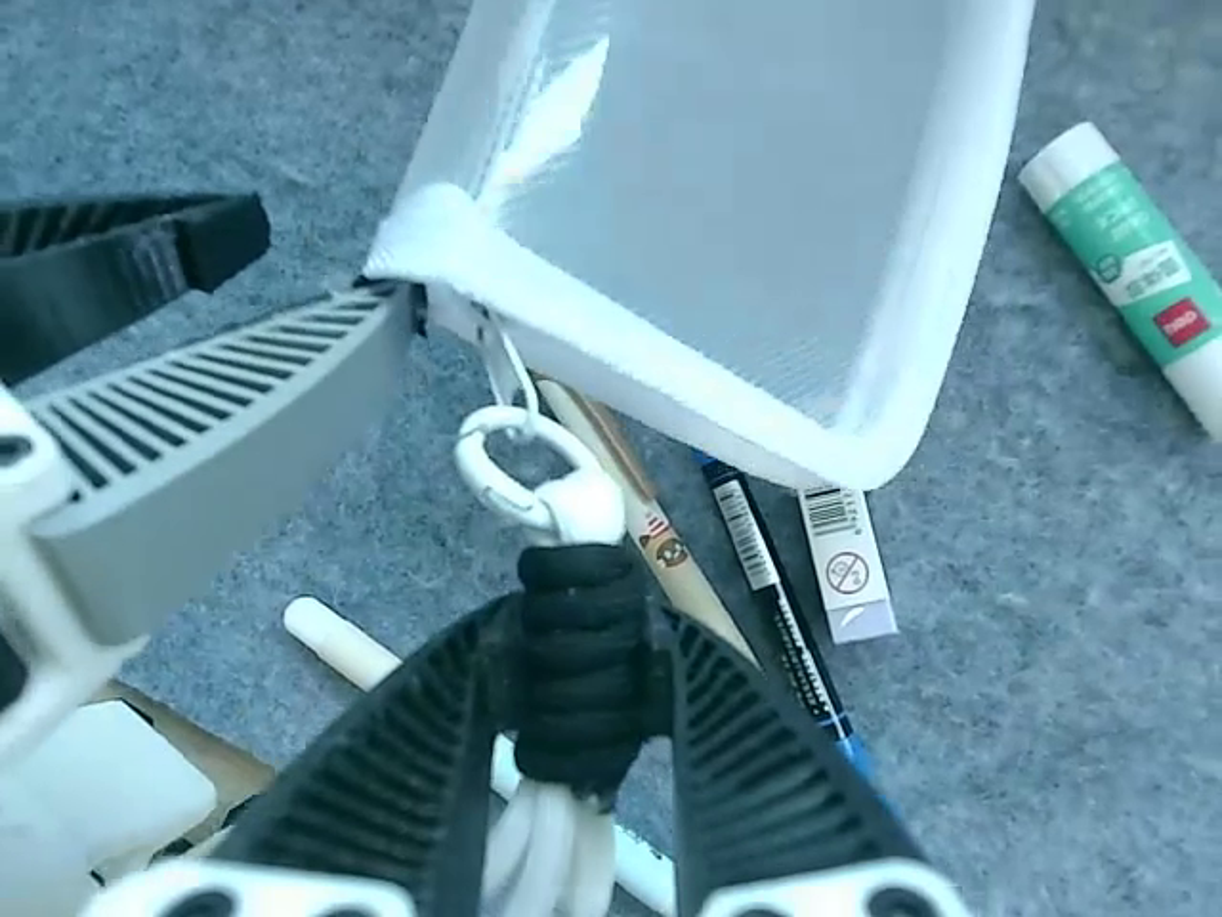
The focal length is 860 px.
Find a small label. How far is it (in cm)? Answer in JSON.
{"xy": [732, 501], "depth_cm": 22.5}
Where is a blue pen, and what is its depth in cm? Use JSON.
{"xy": [804, 663], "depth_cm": 21.6}
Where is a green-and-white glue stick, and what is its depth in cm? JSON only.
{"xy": [1135, 256], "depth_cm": 20.9}
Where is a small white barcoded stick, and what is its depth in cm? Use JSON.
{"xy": [329, 635], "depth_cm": 23.9}
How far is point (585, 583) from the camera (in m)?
0.118
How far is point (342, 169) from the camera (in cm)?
26.3
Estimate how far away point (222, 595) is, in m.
0.254
